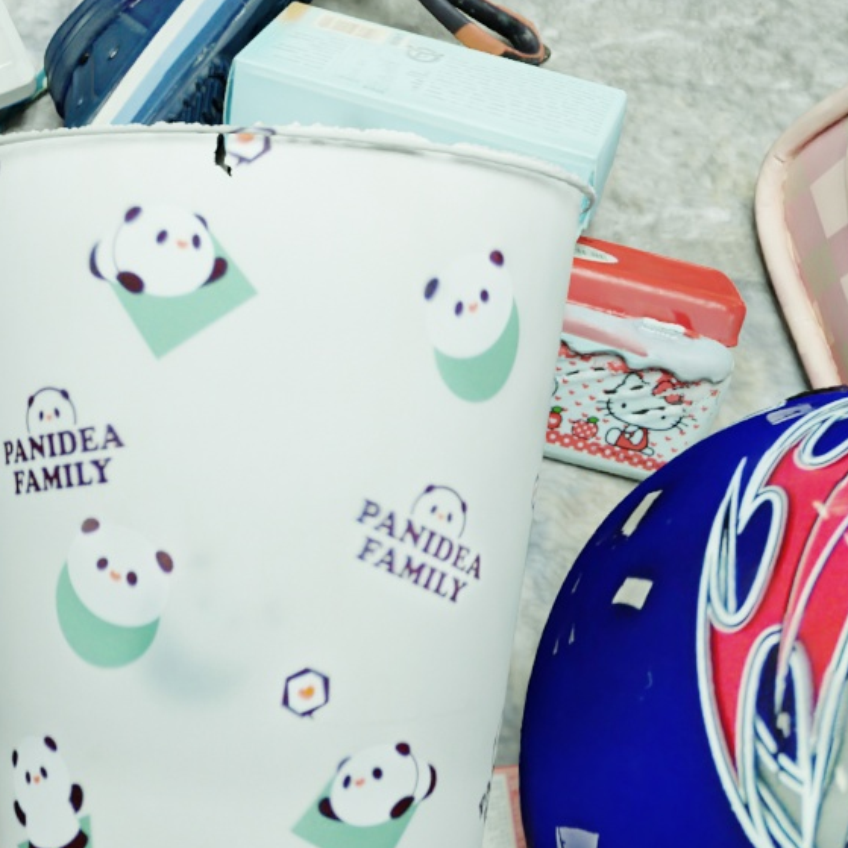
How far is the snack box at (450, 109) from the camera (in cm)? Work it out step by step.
Endpoints: (235, 55), (613, 162)
Real size: about 18.2 cm
Size in the image = sqrt((613 - 235)^2 + (162 - 55)^2) = 393 px
Focal length: about 1390 px
Distance from the camera = focal length * real size / size in the image = 1390 * 18.2 / 393 = 64.4 cm
